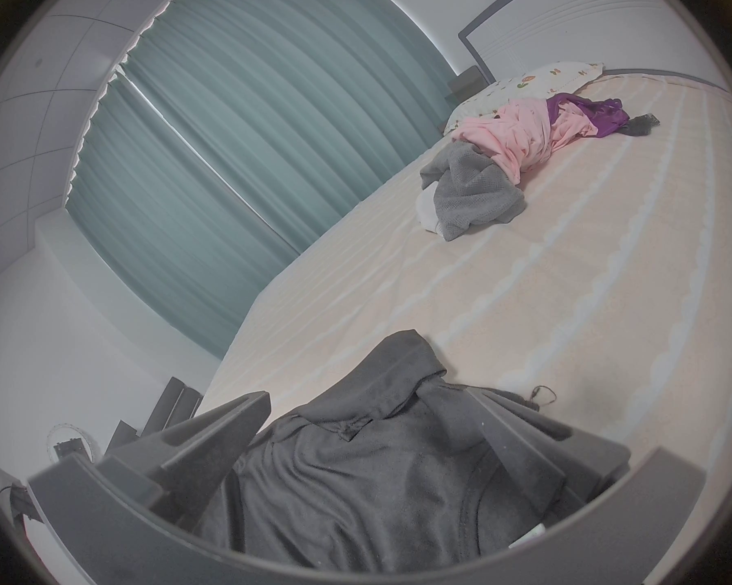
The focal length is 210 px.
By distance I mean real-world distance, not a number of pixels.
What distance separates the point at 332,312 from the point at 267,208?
126.7 cm

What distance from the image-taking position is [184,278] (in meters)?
1.50

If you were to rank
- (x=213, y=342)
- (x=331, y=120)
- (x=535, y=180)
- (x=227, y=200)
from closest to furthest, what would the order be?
1. (x=535, y=180)
2. (x=331, y=120)
3. (x=227, y=200)
4. (x=213, y=342)

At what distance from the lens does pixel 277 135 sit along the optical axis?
1.08 m

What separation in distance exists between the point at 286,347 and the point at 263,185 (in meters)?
1.27

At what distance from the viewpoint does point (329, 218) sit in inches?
55.24

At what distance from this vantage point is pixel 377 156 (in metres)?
1.22

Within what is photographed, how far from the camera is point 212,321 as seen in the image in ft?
5.83

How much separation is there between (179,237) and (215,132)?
0.87 metres

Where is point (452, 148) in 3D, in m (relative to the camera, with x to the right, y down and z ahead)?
(0.132, -0.218, 0.268)

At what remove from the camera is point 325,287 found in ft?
1.69

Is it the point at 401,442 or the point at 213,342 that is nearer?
the point at 401,442

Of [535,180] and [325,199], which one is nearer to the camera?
[535,180]

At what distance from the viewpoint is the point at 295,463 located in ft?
0.63

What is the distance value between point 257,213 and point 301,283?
0.96m

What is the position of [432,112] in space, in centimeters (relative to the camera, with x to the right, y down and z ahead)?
(46.3, -122.4, 113.2)

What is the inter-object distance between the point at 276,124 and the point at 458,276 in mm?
1469

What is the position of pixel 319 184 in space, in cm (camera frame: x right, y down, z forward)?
(-30.3, -71.1, 127.8)

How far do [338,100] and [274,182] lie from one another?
67.5cm

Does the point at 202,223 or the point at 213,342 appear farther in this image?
the point at 213,342

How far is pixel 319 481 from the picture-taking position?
16.0cm

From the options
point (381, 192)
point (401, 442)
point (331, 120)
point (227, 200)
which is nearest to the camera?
point (401, 442)

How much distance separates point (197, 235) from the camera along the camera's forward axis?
133.5 centimetres
